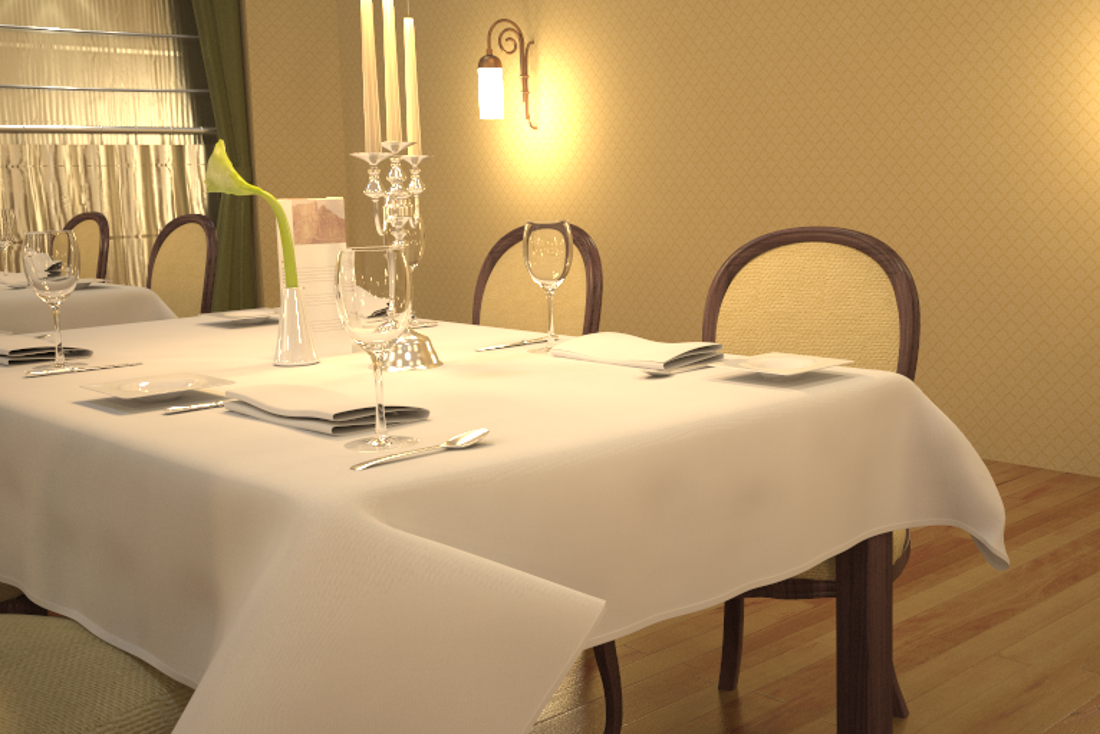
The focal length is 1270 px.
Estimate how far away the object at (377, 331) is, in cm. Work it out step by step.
Opposite edges: (371, 246), (379, 454)
Real span ≈ 24.1 cm
Apparent span = sqrt((379 - 371)^2 + (454 - 246)^2) = 208 px
Distance = focal length * real span / apparent span = 1270 * 24.1 / 208 = 147.1 cm
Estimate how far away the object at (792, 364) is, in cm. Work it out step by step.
Opposite edges: (722, 356), (849, 364)
Real span ≈ 19.1 cm
Apparent span = sqrt((849 - 722)^2 + (364 - 356)^2) = 127 px
Distance = focal length * real span / apparent span = 1270 * 19.1 / 127 = 191.0 cm
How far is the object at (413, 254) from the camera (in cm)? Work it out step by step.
Opposite edges: (402, 216), (425, 326)
Real span ≈ 23.8 cm
Apparent span = sqrt((425 - 402)^2 + (326 - 216)^2) = 112 px
Distance = focal length * real span / apparent span = 1270 * 23.8 / 112 = 269.9 cm
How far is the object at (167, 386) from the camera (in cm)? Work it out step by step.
Opposite edges: (86, 388), (232, 383)
Real span ≈ 20.8 cm
Apparent span = sqrt((232 - 86)^2 + (388 - 383)^2) = 146 px
Distance = focal length * real span / apparent span = 1270 * 20.8 / 146 = 180.9 cm
